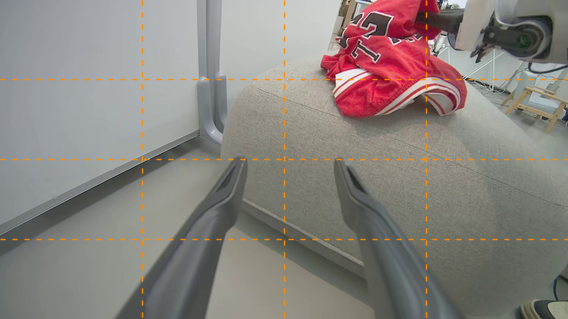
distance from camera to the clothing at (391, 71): 27.0cm
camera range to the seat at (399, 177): 27.8cm
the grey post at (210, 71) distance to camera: 60.0cm
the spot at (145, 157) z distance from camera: 52.0cm
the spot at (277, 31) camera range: 79.3cm
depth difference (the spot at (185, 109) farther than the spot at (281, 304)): 19.4cm
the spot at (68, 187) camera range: 39.2cm
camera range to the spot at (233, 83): 71.1cm
